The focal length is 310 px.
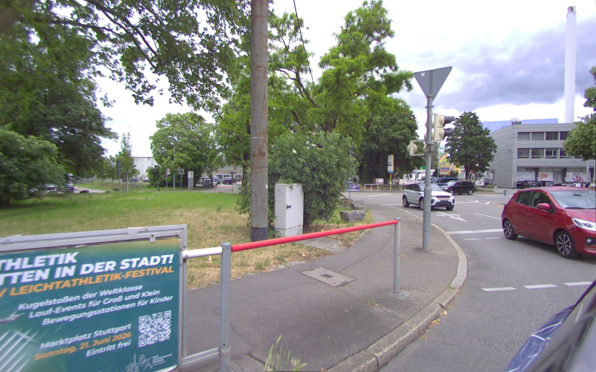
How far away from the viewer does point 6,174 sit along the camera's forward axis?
48.9 feet

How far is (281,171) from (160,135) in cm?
5083

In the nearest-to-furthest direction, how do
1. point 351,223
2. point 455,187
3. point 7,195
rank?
1. point 351,223
2. point 7,195
3. point 455,187

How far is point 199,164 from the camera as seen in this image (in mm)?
53135

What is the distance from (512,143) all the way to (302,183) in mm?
71006

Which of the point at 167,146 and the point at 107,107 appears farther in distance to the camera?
the point at 167,146

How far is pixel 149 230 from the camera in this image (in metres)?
8.37

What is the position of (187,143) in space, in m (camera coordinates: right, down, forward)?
(-18.04, -6.27, 52.04)

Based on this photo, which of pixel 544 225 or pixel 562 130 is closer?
pixel 544 225

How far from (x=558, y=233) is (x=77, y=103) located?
34342 mm

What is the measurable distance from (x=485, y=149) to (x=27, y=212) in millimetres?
50328

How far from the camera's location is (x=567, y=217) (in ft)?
21.3

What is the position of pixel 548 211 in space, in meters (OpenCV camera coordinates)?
(5.90, 0.65, 7.15)

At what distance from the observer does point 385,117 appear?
48455 millimetres

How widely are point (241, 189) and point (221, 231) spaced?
1177 mm

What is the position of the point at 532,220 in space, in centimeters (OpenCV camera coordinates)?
(595, 92, 769)

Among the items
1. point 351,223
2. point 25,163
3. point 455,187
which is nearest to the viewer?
point 351,223

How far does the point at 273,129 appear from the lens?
2175cm

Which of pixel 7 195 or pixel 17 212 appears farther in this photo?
pixel 7 195

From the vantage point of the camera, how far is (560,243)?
22.1 feet

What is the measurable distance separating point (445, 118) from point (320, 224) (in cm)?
439

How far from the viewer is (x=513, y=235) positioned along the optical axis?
8.72 m

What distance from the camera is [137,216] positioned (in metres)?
11.7
